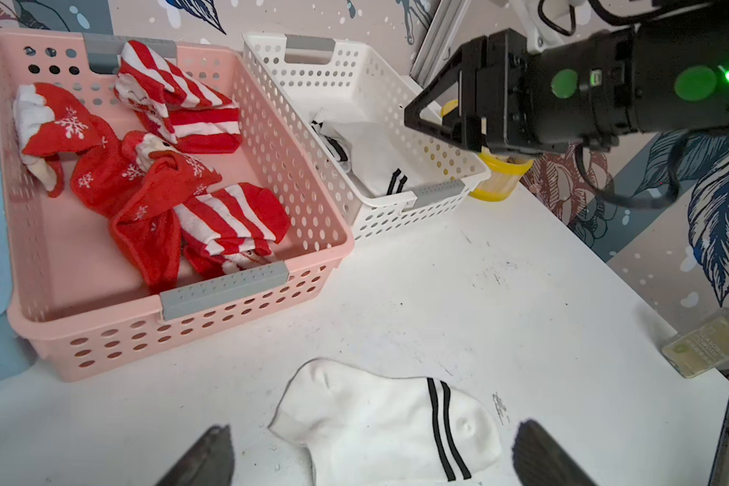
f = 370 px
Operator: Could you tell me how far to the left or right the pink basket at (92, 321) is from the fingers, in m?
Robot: 0.146 to the left
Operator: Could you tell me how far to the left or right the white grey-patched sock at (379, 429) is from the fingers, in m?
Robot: 0.009 to the right
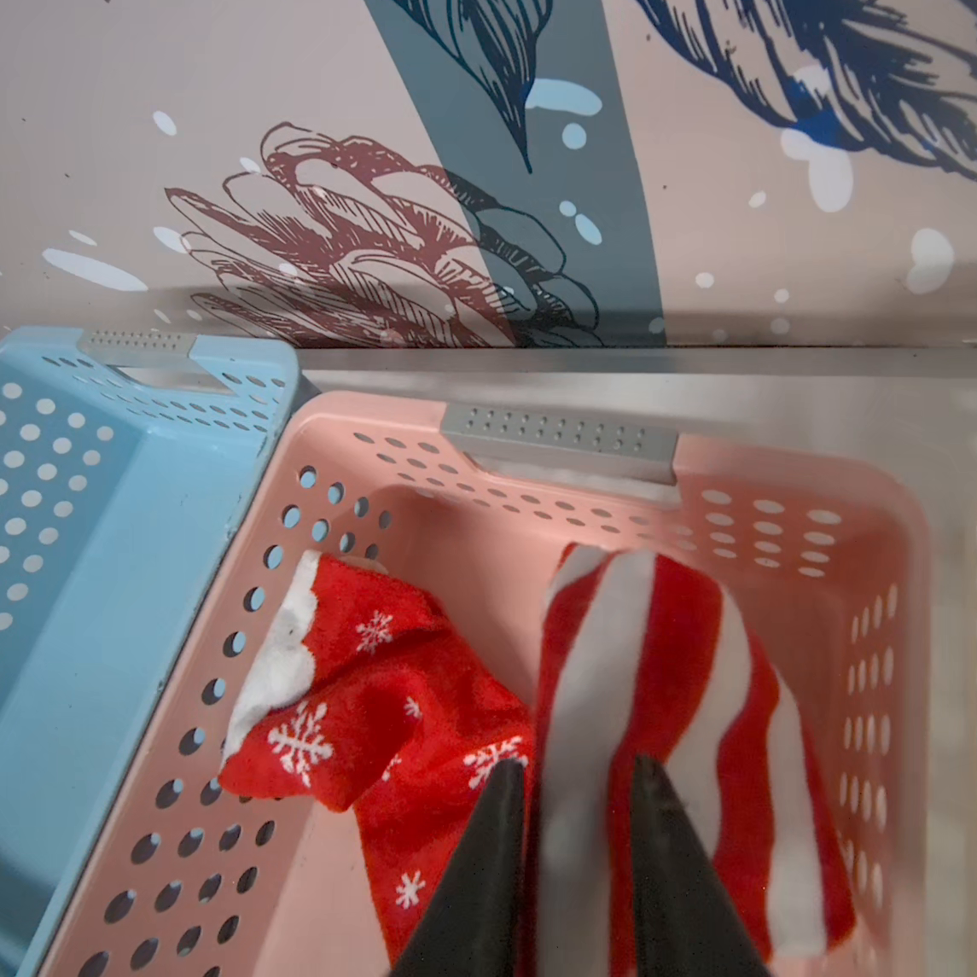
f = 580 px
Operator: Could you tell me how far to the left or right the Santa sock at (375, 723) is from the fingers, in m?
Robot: 0.066 to the left
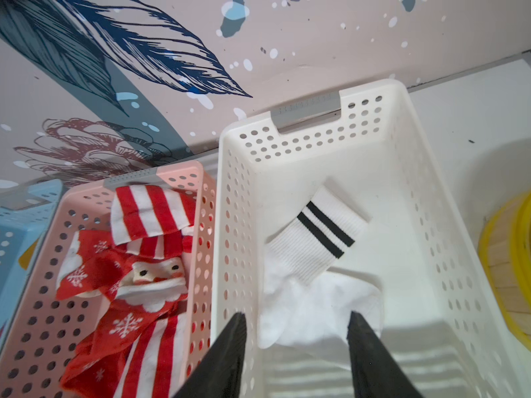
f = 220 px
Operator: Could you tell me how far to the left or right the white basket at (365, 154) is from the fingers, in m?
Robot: 0.092 to the right
